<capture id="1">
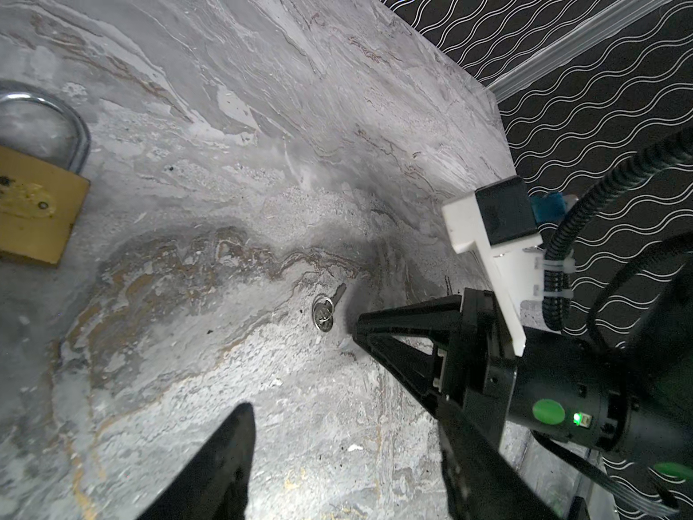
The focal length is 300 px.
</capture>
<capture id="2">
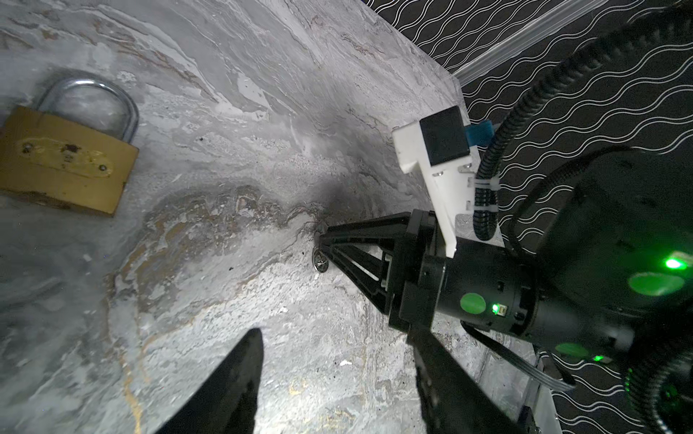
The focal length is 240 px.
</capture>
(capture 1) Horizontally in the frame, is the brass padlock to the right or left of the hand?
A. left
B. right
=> A
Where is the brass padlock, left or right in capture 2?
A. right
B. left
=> B
